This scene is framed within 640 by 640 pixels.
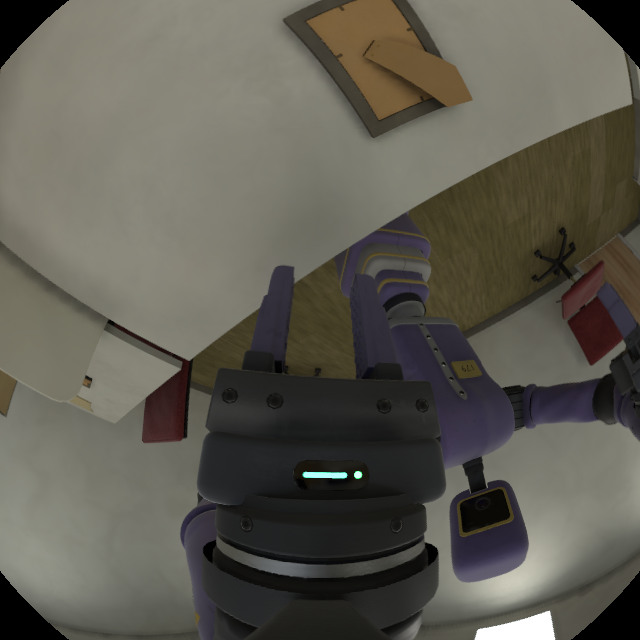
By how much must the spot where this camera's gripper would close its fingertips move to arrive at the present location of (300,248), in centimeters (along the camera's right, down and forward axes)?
(-3.2, -9.1, 24.3)

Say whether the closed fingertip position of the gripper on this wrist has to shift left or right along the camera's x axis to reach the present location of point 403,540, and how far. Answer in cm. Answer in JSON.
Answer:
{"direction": "right", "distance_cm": 1.6}

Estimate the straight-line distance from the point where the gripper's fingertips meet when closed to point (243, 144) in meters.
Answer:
0.24

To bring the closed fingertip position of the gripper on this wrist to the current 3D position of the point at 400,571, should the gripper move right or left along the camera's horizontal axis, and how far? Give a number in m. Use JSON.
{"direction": "right", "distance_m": 0.016}

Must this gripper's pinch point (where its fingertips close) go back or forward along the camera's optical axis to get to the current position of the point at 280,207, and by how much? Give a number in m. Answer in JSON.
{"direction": "forward", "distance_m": 0.185}

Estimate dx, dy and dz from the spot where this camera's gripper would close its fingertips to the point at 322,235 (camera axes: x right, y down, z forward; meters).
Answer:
(0.002, -0.108, 0.228)

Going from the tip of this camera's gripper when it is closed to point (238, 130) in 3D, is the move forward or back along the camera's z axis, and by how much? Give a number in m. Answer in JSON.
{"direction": "forward", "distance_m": 0.092}

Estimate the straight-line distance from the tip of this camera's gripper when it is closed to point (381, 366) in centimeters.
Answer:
6.0

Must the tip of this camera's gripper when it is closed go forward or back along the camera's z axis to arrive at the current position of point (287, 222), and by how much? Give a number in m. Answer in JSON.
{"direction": "forward", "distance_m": 0.205}

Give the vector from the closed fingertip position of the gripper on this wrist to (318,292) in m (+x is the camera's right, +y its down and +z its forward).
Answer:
(-0.011, -0.148, 1.363)

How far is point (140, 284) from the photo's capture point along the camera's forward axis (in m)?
0.38

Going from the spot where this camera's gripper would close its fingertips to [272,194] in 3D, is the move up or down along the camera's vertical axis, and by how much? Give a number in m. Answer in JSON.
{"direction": "up", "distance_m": 0.149}

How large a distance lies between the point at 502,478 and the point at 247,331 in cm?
227.5

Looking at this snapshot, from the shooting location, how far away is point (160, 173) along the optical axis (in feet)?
0.79

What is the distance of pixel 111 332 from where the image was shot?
1.583 ft

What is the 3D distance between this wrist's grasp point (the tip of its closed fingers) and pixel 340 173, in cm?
23.1

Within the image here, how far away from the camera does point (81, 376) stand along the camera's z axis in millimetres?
347

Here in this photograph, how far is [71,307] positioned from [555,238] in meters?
2.62

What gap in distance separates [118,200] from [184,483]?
2365 millimetres

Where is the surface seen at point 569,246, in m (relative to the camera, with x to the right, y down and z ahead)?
(2.097, -0.618, 1.222)
